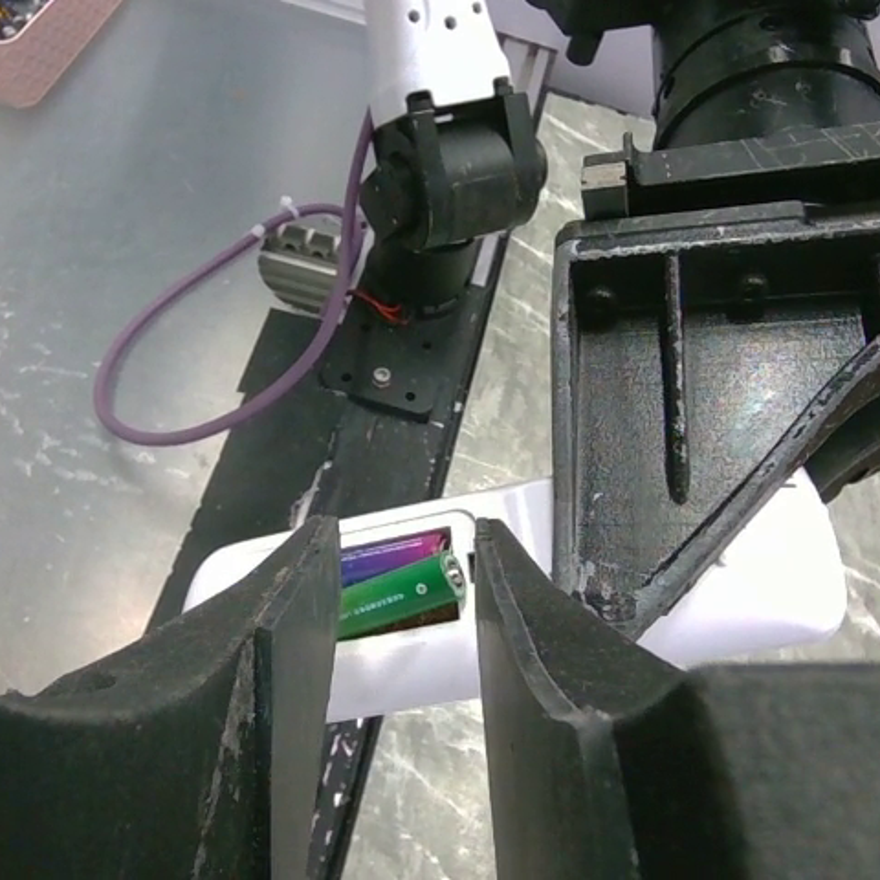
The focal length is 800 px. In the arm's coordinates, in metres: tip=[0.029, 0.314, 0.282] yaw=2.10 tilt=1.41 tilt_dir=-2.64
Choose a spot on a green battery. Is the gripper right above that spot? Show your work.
Green battery: at (398, 598)
Spot straight below the gripper: (391, 574)
Offset right in the image ~ 0.002 m
Offset up in the image ~ -0.005 m
Image right, in the arm's axes = (cos(yaw), sin(yaw)) = (cos(2.10), sin(2.10)) = (-0.505, 0.863)
Image up, in the arm's axes = (-sin(yaw), cos(yaw)) = (-0.863, -0.505)
Move = offset right * image right + offset up * image up = 0.002 * (-0.505, 0.863) + (-0.005) * (-0.863, -0.505) = (0.003, 0.004) m
Goal = tip + move = (0.029, 0.314) + (0.003, 0.004) = (0.032, 0.318) m
Length of the move = sqrt(0.003**2 + 0.004**2) = 0.005 m
Lined up (within 0.02 m)? 0.005 < 0.02, so yes
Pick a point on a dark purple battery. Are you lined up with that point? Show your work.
Dark purple battery: at (391, 547)
Spot straight below the gripper: (391, 574)
Offset right in the image ~ 0.000 m
Offset up in the image ~ 0.007 m
Image right, in the arm's axes = (cos(yaw), sin(yaw)) = (cos(2.10), sin(2.10)) = (-0.505, 0.863)
Image up, in the arm's axes = (-sin(yaw), cos(yaw)) = (-0.863, -0.505)
Move = offset right * image right + offset up * image up = 0.000 * (-0.505, 0.863) + 0.007 * (-0.863, -0.505) = (-0.006, -0.004) m
Goal = tip + move = (0.029, 0.314) + (-0.006, -0.004) = (0.023, 0.310) m
Length of the move = sqrt((-0.006)**2 + (-0.004)**2) = 0.007 m
Lined up (within 0.02 m)? 0.007 < 0.02, so yes
